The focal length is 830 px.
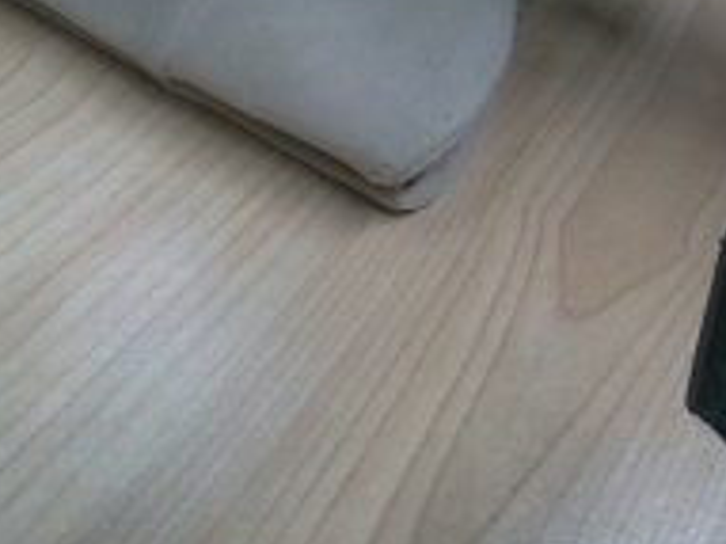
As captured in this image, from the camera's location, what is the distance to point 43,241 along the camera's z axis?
14.8 cm

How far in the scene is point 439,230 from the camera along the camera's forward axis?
0.553ft

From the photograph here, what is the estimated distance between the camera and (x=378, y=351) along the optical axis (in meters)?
0.147

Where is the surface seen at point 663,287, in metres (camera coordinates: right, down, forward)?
(0.056, 0.003, 0.169)

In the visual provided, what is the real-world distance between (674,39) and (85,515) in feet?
0.624

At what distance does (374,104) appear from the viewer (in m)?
0.162

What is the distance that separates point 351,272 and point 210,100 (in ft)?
0.168

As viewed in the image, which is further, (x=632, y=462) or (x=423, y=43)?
(x=423, y=43)

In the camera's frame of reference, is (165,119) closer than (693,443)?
No

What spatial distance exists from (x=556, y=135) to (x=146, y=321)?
0.105 m

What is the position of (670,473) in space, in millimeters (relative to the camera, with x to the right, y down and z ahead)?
(48, 32, 142)

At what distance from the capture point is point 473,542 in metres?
0.128

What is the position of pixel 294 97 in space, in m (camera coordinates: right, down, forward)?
(-0.014, -0.035, 0.163)

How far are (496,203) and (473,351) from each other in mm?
39

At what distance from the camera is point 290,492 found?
0.417ft

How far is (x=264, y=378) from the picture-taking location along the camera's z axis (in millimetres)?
139

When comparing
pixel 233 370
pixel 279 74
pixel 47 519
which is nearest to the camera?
pixel 47 519

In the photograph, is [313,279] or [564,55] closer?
[313,279]

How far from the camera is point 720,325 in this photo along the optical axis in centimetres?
9.4

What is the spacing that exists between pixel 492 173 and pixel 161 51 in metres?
0.076

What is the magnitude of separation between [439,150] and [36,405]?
0.088 meters

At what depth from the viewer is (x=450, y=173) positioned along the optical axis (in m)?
0.178

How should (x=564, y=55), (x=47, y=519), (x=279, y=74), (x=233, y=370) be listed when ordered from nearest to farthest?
(x=47, y=519)
(x=233, y=370)
(x=279, y=74)
(x=564, y=55)
